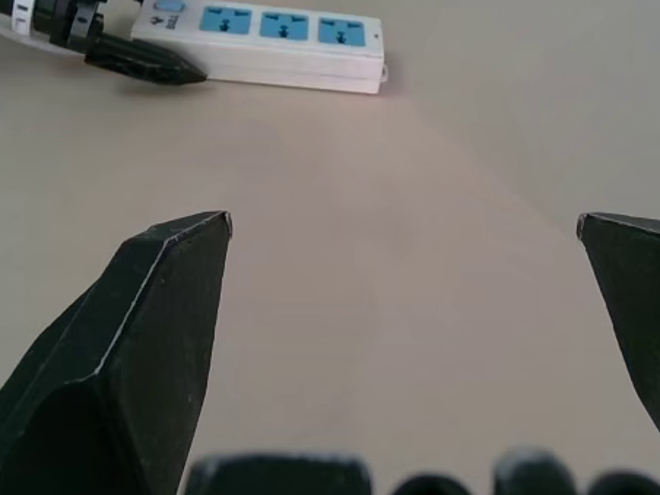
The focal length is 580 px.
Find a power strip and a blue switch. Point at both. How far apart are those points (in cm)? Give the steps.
Power strip: pixel (244, 43), depth ~ 39.3 cm
Blue switch: pixel (167, 3), depth ~ 40.8 cm
Difference in the image plane ~ 6.6 cm
Depth difference = 40.8 - 39.3 = 1.5 cm
Total distance = sqrt(difference in the image plane**2 + depth difference**2) = sqrt(6.6**2 + 1.5**2) = 6.8 cm
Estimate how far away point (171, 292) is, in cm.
7.4
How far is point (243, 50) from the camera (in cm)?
39.4
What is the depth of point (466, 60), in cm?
49.6
